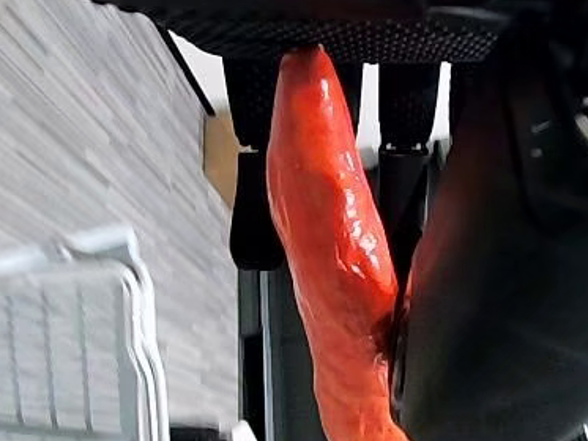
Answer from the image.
**Question:** Of the spot at pixel column 478, row 394 and the spot at pixel column 0, row 98, which sits deeper in the scene?
**Answer:** the spot at pixel column 0, row 98

**Question:** What depth does the camera see the spot at pixel column 316, row 37 at? Round it.
**Answer:** around 0.07 metres

**Question:** Estimate the distance from the camera to the spot at pixel column 344, row 147. Round it.
**Answer:** around 0.08 metres

